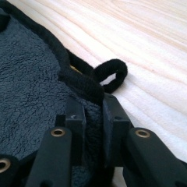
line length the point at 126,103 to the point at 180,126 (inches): 1.4
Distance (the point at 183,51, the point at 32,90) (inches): 4.7
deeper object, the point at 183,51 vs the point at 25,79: point at 183,51
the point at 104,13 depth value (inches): 6.9
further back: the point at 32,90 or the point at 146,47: point at 146,47
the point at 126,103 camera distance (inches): 4.8
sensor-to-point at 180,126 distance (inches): 4.4
